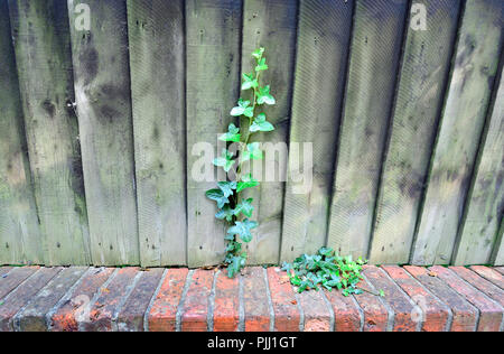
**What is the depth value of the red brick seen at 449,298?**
0.814 meters.

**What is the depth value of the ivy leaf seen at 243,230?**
0.843 meters.

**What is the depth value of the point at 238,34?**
0.783 meters.

